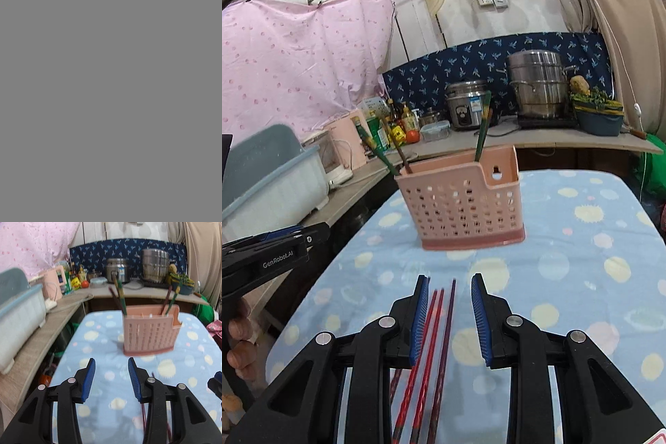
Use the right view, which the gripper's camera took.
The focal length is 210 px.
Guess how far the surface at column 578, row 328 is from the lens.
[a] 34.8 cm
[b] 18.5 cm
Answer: b
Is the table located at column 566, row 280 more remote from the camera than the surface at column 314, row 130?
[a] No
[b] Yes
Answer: a
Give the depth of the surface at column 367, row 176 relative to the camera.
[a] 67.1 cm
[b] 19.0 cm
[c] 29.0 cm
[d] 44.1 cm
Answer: a
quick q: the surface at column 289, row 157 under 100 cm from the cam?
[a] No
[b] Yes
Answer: b
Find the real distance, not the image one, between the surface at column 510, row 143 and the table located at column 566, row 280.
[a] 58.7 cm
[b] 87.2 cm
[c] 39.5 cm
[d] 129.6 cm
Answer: a
